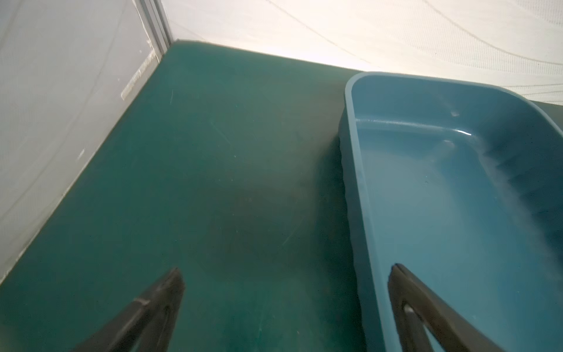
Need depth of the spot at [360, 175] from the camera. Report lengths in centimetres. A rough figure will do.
Roughly 17 cm.
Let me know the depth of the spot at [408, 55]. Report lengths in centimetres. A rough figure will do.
35 cm or so.
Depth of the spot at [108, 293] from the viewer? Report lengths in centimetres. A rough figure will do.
About 18 cm from the camera.
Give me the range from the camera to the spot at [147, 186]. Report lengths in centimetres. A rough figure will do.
About 23 cm from the camera.
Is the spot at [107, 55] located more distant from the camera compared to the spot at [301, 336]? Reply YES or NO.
YES
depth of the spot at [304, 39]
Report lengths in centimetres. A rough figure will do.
Estimated at 36 cm.
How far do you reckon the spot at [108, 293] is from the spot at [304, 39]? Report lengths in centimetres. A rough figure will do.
It's about 43 cm.
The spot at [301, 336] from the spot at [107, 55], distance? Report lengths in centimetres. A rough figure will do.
43 cm
